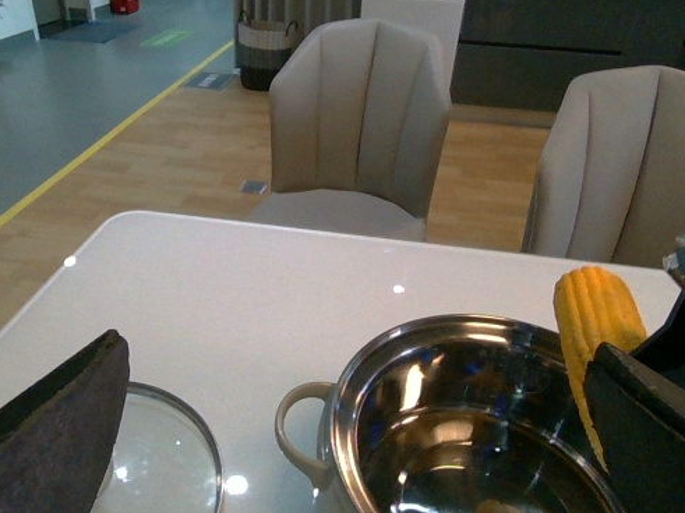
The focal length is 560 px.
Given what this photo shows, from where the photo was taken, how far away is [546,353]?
439 mm

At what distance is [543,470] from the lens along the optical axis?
17.39 inches

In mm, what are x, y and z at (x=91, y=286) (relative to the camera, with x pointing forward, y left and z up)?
(694, 322, -39)

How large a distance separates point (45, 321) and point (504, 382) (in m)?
0.51

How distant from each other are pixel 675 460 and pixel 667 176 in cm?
119.1

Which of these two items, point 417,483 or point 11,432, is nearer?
point 11,432

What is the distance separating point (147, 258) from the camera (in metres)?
0.76

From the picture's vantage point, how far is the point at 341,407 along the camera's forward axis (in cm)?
37.7

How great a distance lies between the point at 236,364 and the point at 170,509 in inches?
6.95

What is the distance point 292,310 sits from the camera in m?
0.68

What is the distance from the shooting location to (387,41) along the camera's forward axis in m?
1.37

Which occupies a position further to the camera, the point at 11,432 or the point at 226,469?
the point at 226,469

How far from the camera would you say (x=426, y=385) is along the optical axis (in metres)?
0.44

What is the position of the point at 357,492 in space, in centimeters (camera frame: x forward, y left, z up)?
(32.6, -0.8, -13.6)

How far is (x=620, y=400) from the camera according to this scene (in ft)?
0.31

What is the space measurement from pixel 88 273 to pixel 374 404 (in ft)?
1.57

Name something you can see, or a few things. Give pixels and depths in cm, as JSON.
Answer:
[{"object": "pot", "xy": [341, 416], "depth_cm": 37.3}, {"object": "corn", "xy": [597, 329], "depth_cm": 29.3}]

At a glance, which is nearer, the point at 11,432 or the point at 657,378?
the point at 11,432
